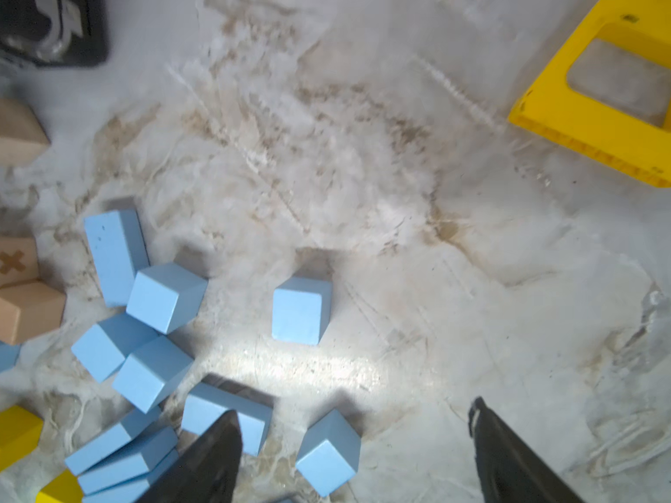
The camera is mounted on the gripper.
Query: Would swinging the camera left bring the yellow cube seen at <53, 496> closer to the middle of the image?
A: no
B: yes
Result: B: yes
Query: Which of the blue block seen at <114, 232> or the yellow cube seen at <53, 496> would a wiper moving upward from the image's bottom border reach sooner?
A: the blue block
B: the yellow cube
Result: B: the yellow cube
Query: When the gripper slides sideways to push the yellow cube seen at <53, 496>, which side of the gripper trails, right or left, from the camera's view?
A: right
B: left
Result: A: right
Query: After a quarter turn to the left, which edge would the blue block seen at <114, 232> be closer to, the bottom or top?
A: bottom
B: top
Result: A: bottom
